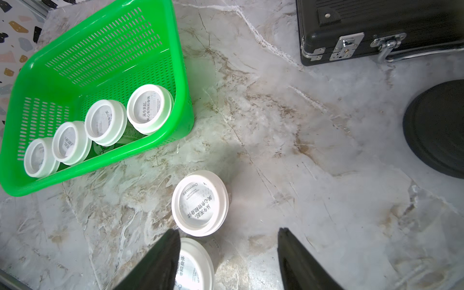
Operator: Which side should I shove the black case at (406,28) from, right or left, so it slides out of the frame across the closer side edge? Format: JSON
Robot: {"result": "left"}
Operator: Poking the green basket at (119,51) so it moves toward the image's vertical centre line: right or left side? Format: JSON
Robot: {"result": "left"}
